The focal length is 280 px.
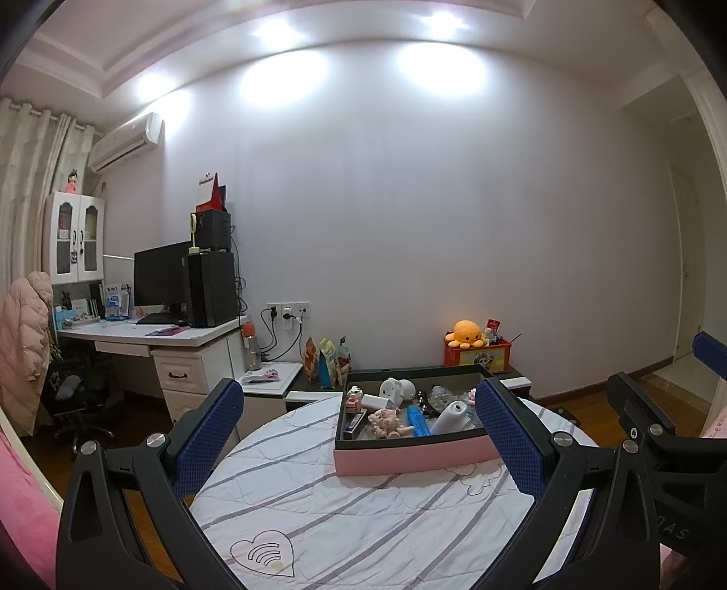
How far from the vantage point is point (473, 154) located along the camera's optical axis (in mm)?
1376

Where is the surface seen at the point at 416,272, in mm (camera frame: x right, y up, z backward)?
(317, 144, -1471)

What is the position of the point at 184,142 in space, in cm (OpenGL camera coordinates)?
(-119.8, 108.7, -145.2)

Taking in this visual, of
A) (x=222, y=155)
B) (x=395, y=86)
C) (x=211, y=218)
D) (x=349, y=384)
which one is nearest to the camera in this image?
(x=349, y=384)

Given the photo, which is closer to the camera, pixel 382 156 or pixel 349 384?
pixel 349 384

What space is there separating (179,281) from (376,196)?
3.968 ft

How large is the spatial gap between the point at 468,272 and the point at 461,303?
173 mm

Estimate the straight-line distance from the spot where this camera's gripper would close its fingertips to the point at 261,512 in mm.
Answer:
256

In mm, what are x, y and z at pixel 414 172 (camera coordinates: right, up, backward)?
(317, 698, -1410)

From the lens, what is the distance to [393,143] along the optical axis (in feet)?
4.580

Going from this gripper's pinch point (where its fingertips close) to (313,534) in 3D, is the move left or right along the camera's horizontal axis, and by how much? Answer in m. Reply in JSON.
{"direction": "left", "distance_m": 0.044}

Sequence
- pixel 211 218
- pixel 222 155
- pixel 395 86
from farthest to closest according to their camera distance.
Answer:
1. pixel 222 155
2. pixel 395 86
3. pixel 211 218

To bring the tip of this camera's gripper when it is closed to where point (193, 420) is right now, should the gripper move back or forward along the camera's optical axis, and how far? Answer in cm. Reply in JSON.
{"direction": "back", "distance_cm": 5.6}

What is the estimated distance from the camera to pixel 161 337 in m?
1.027

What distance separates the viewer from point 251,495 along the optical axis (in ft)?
0.859

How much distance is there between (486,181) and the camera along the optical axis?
1391 mm

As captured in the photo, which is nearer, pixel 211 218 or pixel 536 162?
pixel 211 218

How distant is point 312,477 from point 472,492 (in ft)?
0.665

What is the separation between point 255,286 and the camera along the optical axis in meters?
1.526

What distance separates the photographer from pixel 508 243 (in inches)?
56.00

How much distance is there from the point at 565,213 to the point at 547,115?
0.736m

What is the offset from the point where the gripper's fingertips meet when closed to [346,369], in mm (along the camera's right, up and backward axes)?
(-50, -305, -1189)

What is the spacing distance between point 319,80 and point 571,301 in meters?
2.148

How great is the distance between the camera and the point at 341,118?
139.1cm

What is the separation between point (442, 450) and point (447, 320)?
1249 millimetres

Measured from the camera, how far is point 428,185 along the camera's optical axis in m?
1.415
